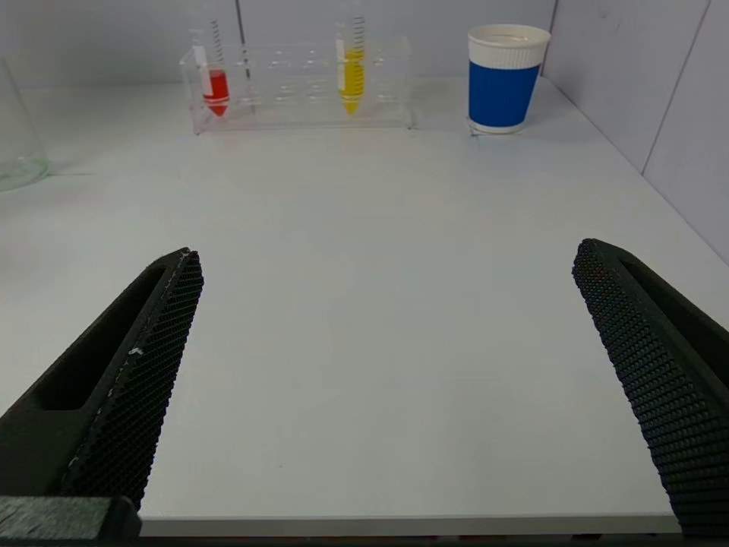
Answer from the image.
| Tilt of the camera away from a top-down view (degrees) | 51 degrees |
